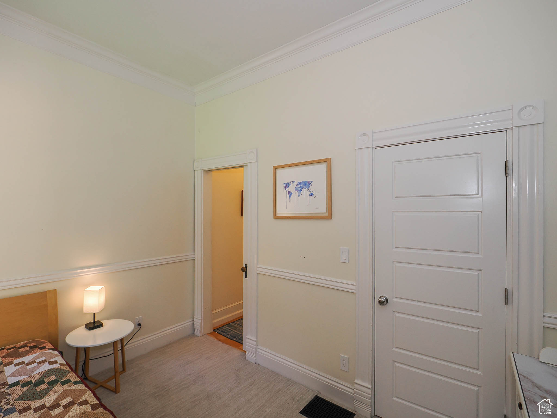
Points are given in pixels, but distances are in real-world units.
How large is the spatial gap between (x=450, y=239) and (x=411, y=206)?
31 cm

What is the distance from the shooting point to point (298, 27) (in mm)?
2273

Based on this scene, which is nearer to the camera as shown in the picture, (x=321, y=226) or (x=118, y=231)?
(x=321, y=226)

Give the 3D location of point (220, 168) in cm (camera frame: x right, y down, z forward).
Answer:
(-66, -47, 318)

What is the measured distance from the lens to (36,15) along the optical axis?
217 cm

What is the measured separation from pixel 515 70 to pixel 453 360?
177 cm

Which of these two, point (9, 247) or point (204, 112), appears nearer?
point (9, 247)

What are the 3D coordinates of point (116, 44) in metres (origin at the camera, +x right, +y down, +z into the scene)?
(-1.48, -1.50, 2.53)

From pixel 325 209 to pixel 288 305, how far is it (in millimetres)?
977

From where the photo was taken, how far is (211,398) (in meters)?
2.26

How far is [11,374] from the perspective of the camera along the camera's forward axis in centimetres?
167

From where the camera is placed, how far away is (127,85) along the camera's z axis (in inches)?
113

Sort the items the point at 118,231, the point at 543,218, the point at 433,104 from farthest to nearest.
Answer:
the point at 118,231 → the point at 433,104 → the point at 543,218

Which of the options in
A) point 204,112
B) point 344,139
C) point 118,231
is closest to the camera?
point 344,139

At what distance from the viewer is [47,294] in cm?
227

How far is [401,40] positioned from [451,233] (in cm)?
138

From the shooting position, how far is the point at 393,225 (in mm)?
1966

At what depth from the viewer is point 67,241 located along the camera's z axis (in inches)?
96.0

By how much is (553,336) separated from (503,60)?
1563mm

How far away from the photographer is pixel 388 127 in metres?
1.99

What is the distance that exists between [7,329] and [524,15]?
3956mm

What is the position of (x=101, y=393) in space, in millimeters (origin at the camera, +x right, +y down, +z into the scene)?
(-1480, 1537, 2307)

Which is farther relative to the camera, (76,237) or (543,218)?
(76,237)
